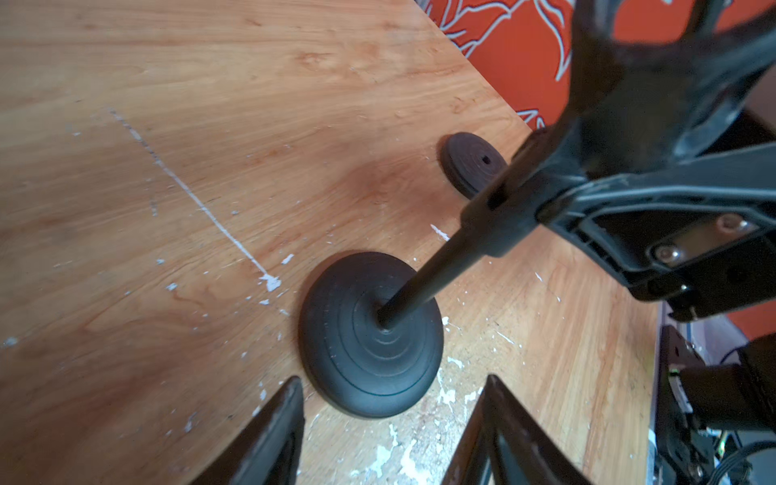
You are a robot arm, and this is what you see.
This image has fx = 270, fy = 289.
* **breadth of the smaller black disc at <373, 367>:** 11.0cm.
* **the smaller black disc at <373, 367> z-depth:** 18.5cm.
